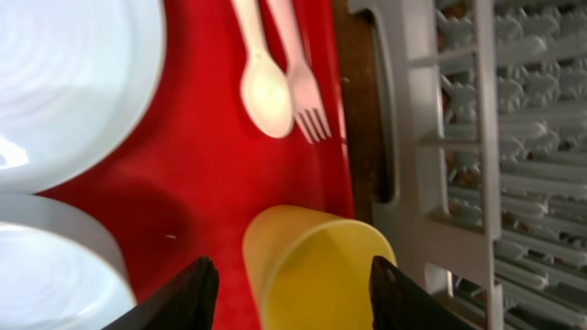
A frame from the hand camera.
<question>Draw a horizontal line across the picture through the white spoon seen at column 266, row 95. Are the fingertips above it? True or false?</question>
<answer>false</answer>
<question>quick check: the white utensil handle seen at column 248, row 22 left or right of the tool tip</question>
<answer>left</answer>
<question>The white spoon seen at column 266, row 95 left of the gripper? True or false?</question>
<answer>true</answer>
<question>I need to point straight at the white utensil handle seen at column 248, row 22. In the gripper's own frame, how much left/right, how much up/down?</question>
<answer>left by 2.9 centimeters, up by 7.1 centimeters</answer>
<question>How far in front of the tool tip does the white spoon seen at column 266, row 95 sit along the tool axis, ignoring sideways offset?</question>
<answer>12.8 centimeters</answer>
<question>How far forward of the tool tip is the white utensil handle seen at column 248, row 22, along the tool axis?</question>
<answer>13.8 centimeters</answer>
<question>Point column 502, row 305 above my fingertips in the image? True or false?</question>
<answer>false</answer>
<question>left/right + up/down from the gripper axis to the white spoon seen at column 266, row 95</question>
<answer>left by 1.8 centimeters, up by 2.7 centimeters</answer>
